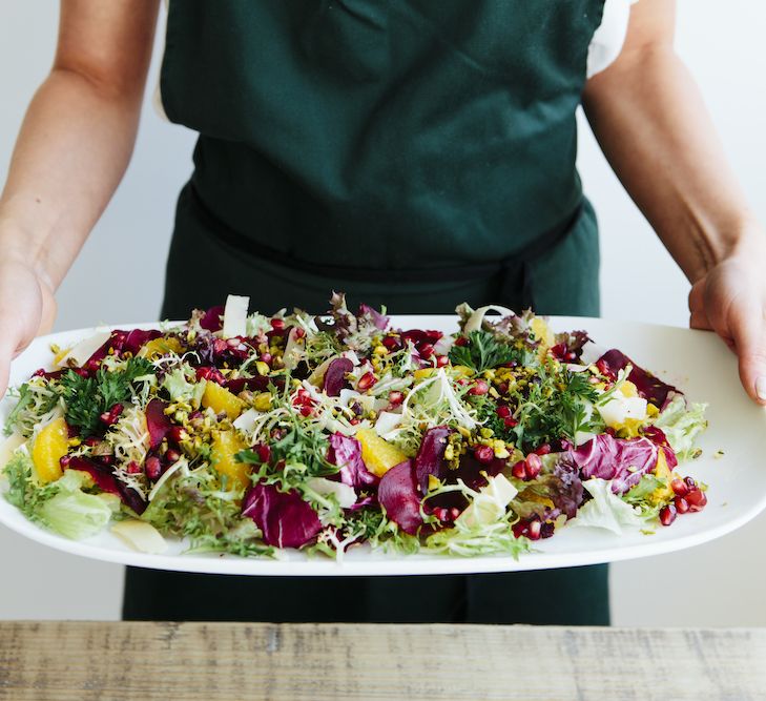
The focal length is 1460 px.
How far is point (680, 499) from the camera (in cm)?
91.6
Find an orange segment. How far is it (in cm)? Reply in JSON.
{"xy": [50, 451], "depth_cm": 93.2}
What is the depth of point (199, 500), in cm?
88.5
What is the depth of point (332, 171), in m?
1.09
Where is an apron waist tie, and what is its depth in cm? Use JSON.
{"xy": [457, 273], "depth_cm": 114.4}
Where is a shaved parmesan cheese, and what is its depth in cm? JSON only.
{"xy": [489, 502], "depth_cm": 89.1}
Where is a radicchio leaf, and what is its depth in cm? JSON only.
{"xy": [616, 459], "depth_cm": 93.1}
